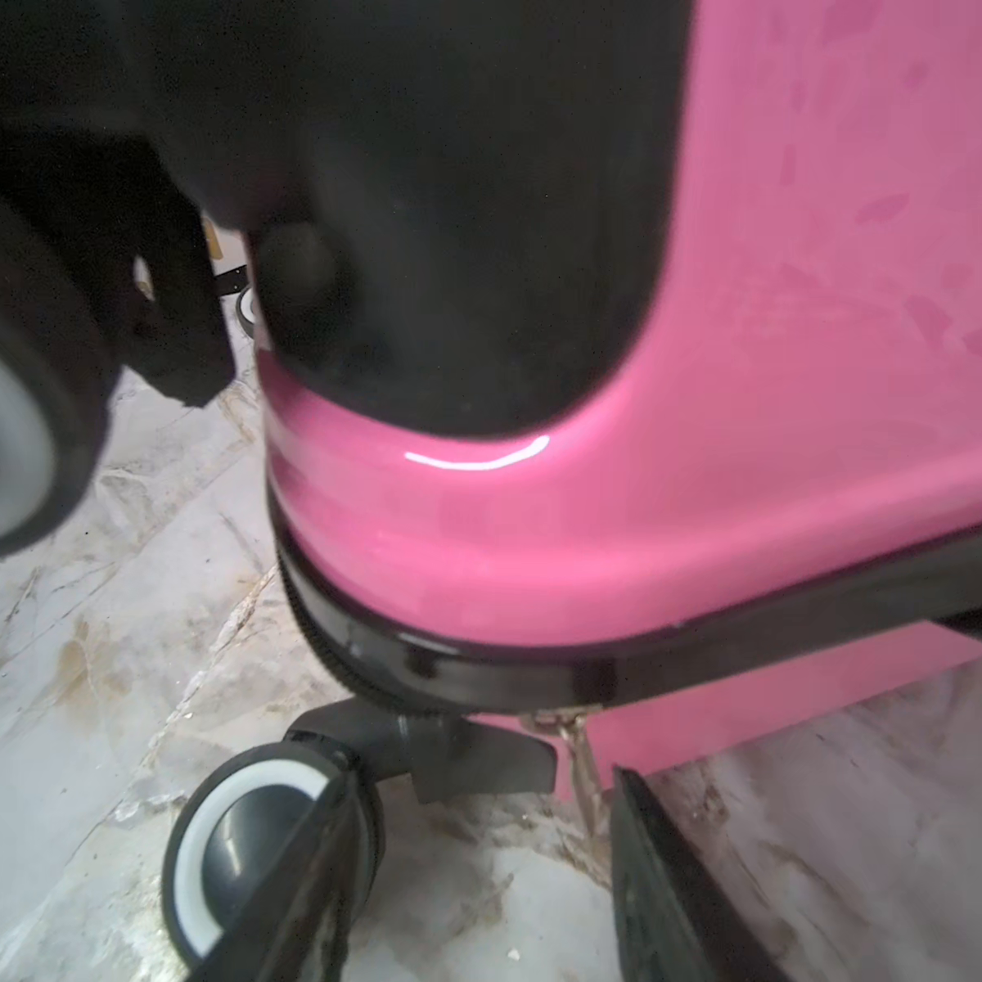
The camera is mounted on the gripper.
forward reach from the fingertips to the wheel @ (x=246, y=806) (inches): 1.3
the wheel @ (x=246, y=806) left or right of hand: left
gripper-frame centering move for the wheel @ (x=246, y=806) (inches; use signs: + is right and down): [-2.5, 1.9]
